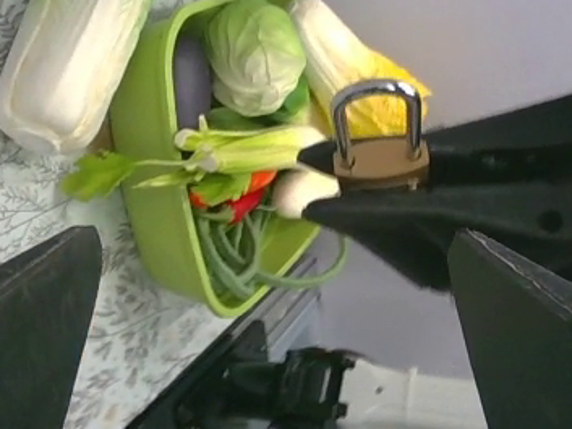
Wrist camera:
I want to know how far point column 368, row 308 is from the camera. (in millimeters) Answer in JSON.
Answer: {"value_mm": 955}
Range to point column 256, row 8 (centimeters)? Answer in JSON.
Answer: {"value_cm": 51.9}
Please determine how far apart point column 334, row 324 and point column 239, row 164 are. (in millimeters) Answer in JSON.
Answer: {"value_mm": 552}
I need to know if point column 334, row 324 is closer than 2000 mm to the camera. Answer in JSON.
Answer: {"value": true}
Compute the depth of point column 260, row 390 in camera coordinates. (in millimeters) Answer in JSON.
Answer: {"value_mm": 674}
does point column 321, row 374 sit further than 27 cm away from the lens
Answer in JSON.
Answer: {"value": true}
